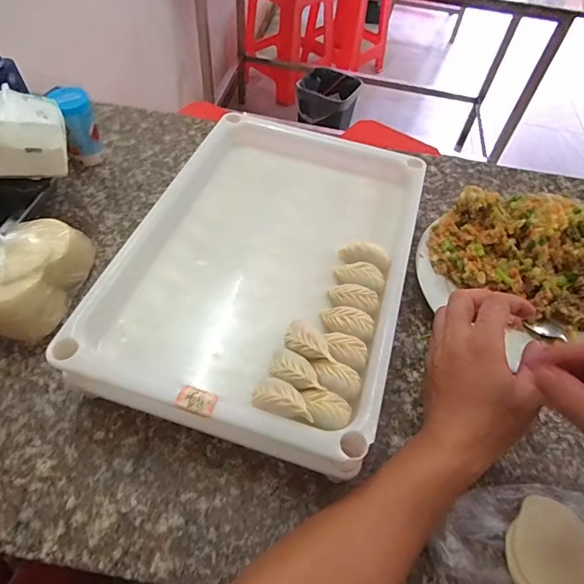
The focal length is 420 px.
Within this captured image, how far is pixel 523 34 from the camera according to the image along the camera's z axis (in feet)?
4.87

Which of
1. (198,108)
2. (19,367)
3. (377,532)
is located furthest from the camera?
(198,108)

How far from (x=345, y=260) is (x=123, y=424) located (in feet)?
0.87

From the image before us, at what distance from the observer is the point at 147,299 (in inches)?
15.69

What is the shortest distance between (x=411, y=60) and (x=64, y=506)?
2594 millimetres

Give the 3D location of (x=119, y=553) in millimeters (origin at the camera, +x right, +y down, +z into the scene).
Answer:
(-133, 202, 327)

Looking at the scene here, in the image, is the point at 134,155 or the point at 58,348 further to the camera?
the point at 134,155

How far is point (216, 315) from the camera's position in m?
0.40

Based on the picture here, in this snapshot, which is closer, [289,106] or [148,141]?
[148,141]

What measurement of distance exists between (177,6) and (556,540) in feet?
4.96

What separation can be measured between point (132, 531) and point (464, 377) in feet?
0.96

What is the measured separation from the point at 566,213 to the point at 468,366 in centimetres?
23.9

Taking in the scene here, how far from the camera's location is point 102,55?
1004 millimetres

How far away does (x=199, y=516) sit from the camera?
1.133ft

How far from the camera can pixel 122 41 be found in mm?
1050

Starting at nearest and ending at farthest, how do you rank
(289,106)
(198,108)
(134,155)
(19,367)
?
(19,367), (134,155), (198,108), (289,106)

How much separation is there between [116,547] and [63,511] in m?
0.05

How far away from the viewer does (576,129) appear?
203.6 centimetres

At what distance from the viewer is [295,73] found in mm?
1917

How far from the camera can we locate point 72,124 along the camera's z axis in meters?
0.54

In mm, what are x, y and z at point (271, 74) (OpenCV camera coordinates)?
(-98, -1032, 2017)

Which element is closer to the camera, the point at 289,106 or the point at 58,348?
the point at 58,348

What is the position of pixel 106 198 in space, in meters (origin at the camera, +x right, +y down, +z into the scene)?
(-0.242, -0.123, 0.556)
